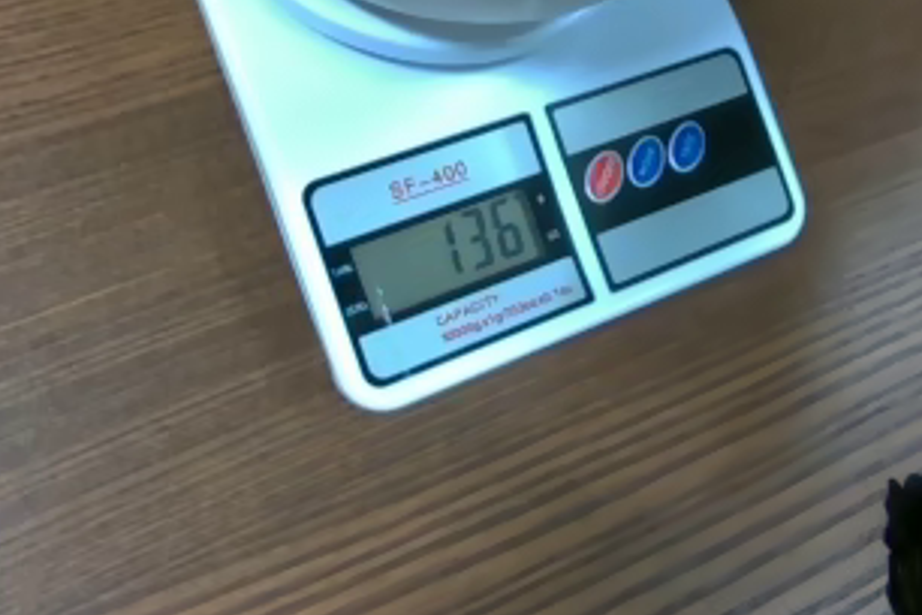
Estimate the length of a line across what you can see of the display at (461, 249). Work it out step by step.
Physical size ≈ 4.9 cm
Opposite edges: (365, 286), (532, 223)
Size in pixels = sqrt((532 - 365)^2 + (286 - 223)^2) = 178 px
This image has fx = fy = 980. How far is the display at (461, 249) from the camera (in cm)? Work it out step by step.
Depth = focal length * physical size / size in pixels = 980 * 4.9 / 178 = 27.0 cm
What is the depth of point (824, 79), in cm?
33.1
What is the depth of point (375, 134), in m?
0.260
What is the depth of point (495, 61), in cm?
27.1
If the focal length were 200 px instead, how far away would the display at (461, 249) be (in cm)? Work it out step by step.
Depth = focal length * physical size / size in pixels = 200 * 4.9 / 178 = 5.5 cm
